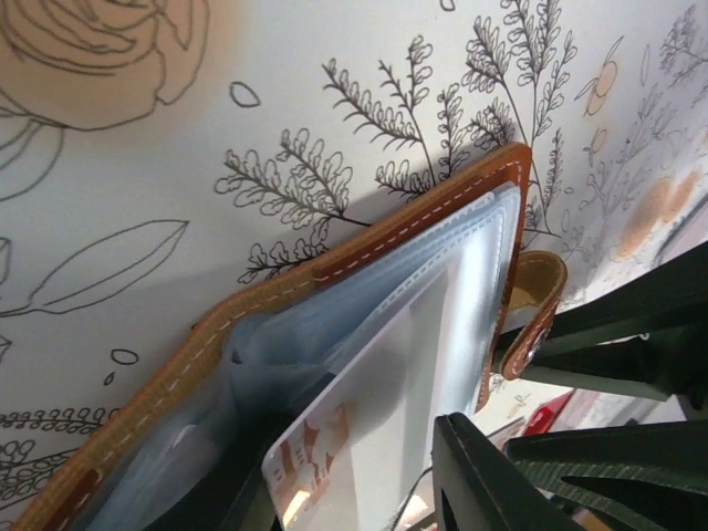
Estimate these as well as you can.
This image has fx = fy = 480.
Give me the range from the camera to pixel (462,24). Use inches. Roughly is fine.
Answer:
3 inches
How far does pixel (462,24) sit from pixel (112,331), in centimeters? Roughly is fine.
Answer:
7 centimeters
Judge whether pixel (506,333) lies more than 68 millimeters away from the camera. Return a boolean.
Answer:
True
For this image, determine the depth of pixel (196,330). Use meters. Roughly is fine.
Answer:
0.07 meters
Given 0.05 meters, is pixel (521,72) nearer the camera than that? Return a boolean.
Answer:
False
